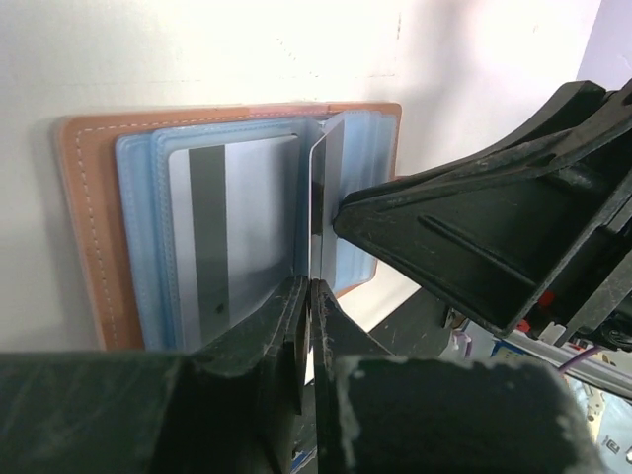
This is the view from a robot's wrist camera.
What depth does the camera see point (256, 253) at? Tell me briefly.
Relative to the camera, point (256, 253) sits at a depth of 148 mm.
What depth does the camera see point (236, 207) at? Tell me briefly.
Relative to the camera, point (236, 207) sits at a depth of 132 mm.
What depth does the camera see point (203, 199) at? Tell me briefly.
Relative to the camera, point (203, 199) sits at a depth of 121 mm.
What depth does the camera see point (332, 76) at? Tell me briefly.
Relative to the camera, point (332, 76) sits at a depth of 157 mm.
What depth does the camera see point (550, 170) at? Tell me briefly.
Relative to the camera, point (550, 170) sits at a depth of 128 mm.
